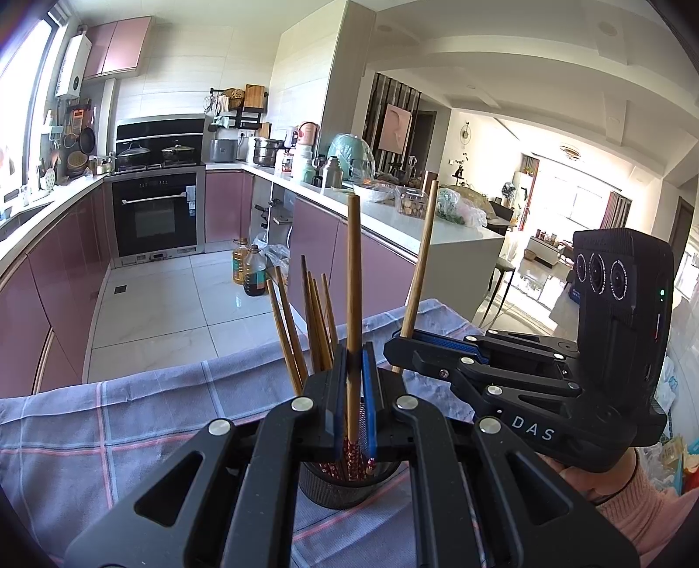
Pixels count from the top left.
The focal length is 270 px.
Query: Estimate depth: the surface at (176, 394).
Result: 0.26 meters
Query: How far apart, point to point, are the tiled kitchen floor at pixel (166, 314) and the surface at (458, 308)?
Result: 1.64 meters
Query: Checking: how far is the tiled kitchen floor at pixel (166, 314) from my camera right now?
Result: 1.39 meters
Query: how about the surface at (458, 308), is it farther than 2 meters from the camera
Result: No
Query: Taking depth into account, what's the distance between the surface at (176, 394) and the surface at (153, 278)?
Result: 1.93 meters
